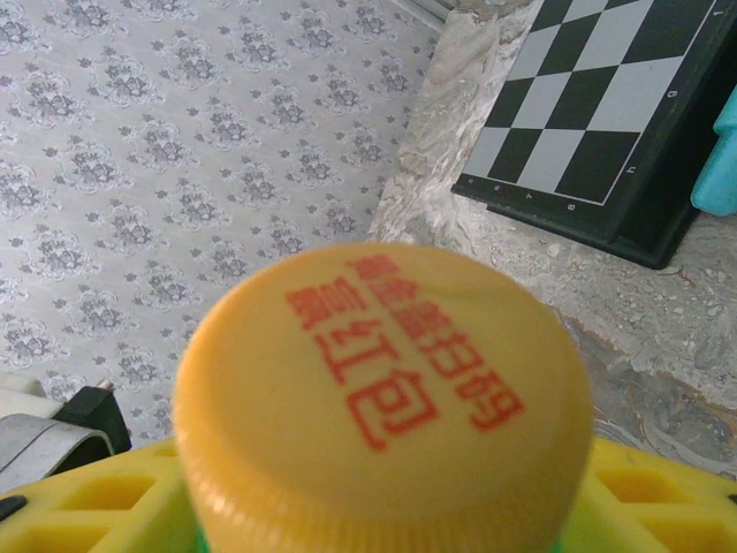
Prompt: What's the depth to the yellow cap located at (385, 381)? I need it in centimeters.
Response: 5.2 centimeters

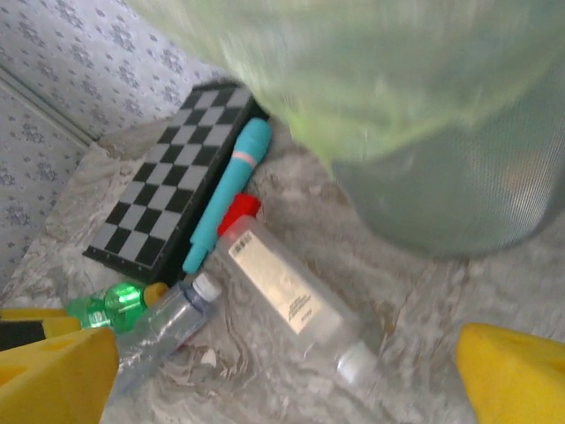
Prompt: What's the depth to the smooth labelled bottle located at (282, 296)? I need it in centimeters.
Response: 31.4 centimeters

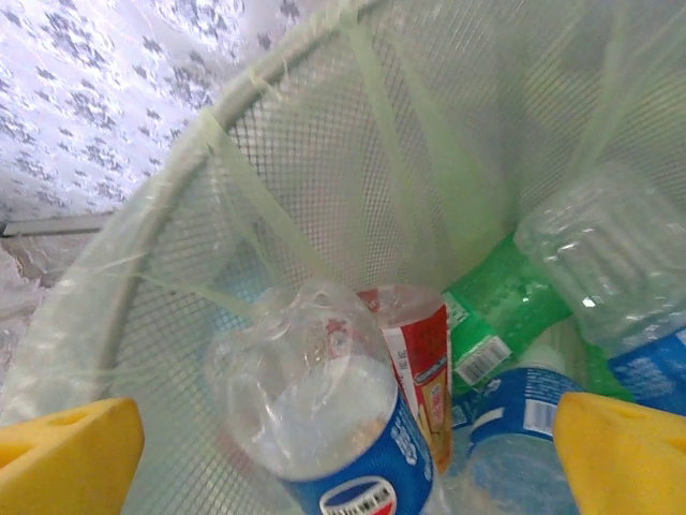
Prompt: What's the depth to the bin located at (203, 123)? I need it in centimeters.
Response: 13.4 centimeters

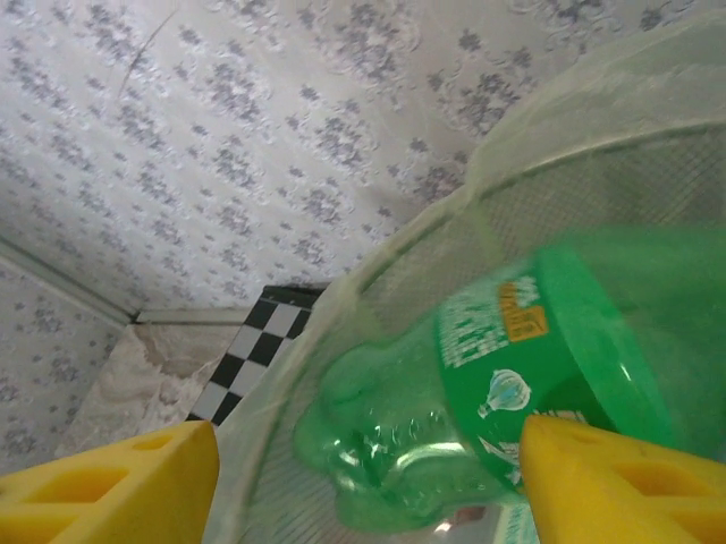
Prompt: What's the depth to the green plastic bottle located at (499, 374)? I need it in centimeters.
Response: 10.9 centimeters

